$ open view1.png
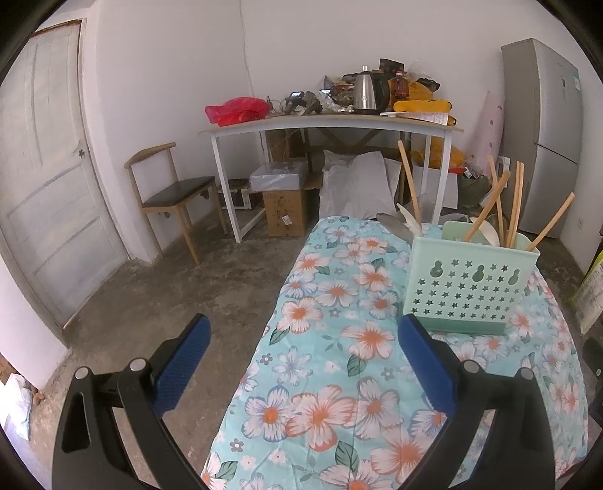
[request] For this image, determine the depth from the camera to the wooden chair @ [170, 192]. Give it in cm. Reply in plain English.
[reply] Estimated at 118.2 cm.
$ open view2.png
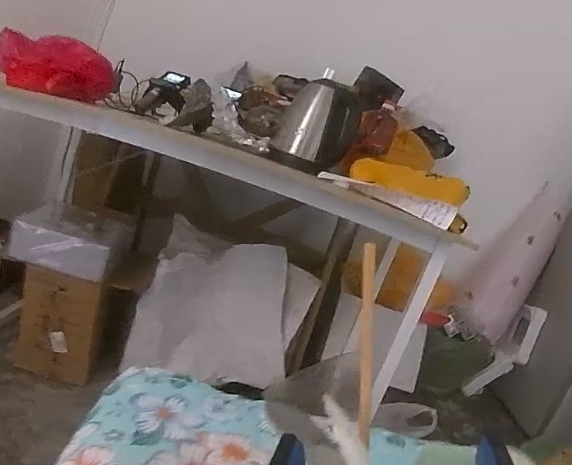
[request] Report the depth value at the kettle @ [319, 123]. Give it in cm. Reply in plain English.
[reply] 101.8 cm or so.
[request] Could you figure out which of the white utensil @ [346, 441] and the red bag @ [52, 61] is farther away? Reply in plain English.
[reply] The red bag is the farther one.
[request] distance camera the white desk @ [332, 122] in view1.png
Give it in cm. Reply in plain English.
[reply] The white desk @ [332, 122] in view1.png sits about 79.6 cm away.
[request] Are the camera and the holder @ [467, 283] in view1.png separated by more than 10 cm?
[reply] yes
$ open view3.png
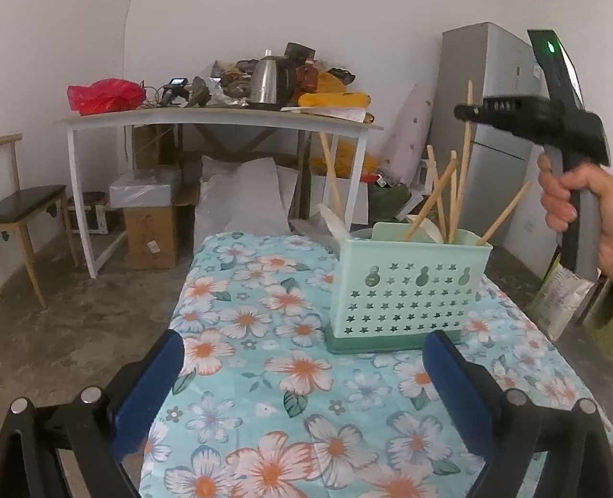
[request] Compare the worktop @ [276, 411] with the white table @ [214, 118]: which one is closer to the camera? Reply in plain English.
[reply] The worktop is nearer.
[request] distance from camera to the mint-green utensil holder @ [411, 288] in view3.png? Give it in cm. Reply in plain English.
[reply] I'd estimate 30.2 cm.
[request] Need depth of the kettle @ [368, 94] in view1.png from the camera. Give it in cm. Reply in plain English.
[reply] The depth is 80.2 cm.
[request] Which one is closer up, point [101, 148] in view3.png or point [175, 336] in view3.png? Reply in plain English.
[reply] Looks like point [175, 336] in view3.png.
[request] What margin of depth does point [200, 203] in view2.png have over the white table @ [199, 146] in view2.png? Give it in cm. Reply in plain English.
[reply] Point [200, 203] in view2.png is 101.5 cm farther back.
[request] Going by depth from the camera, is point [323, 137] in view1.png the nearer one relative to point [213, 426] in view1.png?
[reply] no
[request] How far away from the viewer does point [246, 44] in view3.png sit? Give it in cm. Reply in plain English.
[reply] Depth: 169.3 cm.
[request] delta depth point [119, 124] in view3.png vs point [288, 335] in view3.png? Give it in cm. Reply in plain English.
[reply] Point [119, 124] in view3.png is 46.8 cm farther back.
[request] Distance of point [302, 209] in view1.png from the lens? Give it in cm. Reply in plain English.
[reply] I'd estimate 128.2 cm.
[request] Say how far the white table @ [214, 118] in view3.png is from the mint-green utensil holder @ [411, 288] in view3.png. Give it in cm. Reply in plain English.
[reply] Somewhere around 80.6 cm.
